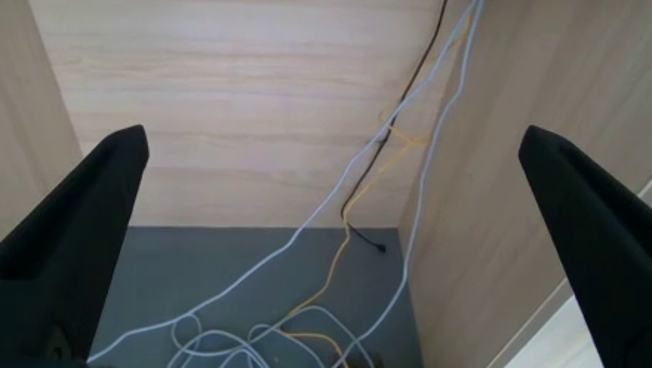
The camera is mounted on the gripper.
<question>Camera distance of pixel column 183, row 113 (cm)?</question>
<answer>Roughly 96.8 cm</answer>
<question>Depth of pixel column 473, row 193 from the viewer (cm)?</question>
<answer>Roughly 86.0 cm</answer>
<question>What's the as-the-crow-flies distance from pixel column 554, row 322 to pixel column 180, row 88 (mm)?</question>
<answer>Roughly 730 mm</answer>
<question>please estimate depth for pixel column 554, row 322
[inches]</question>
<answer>Roughly 26.3 in</answer>
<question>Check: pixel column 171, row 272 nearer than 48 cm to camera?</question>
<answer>No</answer>
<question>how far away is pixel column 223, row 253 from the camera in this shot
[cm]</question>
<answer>Roughly 120.4 cm</answer>
